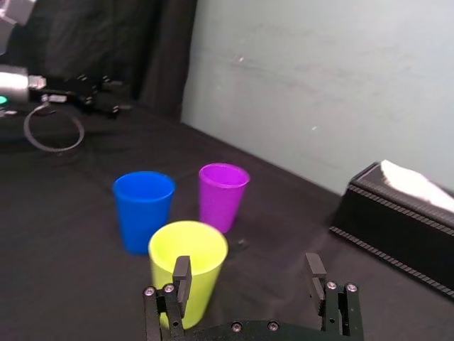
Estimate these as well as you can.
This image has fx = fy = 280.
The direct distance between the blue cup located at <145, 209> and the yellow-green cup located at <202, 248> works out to 0.072 m.
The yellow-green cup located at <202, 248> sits 0.266 m from the camera.
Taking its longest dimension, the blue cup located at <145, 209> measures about 0.096 m.
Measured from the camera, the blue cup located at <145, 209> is 0.285 m away.
